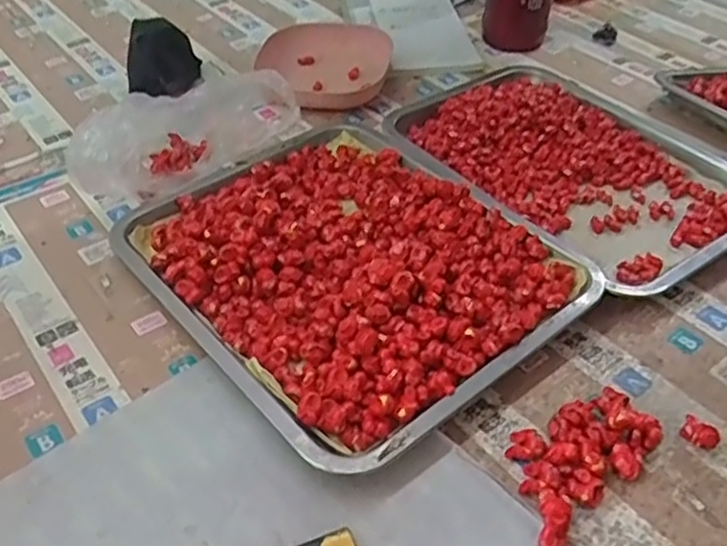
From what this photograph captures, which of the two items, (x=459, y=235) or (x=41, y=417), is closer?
(x=41, y=417)

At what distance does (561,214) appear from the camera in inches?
23.08

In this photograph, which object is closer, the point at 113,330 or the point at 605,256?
the point at 113,330

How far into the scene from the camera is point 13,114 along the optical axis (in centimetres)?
70.6

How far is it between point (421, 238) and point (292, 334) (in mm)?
129

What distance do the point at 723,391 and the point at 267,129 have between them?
403 mm

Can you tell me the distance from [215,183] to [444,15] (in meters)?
0.42

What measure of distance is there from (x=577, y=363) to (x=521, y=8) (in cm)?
48.0

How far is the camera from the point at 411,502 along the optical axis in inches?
15.60

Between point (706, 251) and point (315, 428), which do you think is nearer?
point (315, 428)

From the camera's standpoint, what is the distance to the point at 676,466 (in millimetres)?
415

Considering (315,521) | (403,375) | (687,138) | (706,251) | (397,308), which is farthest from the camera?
(687,138)

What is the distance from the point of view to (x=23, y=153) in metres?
0.66

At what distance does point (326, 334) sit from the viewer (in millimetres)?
458

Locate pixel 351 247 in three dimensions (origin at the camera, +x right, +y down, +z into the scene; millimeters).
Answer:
(-9, -19, 518)

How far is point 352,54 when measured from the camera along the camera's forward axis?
30.41 inches

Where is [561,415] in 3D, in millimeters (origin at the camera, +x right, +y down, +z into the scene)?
(122, 88, 429)

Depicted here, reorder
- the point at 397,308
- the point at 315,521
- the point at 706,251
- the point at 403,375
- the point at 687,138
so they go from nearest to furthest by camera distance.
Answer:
the point at 315,521 → the point at 403,375 → the point at 397,308 → the point at 706,251 → the point at 687,138

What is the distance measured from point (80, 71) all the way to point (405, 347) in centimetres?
54.7

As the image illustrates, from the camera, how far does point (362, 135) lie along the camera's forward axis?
0.65 metres

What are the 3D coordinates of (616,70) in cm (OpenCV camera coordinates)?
(28.2, -22.6, 78.3)

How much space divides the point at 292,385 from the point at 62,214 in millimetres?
285

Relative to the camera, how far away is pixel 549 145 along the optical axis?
2.089ft
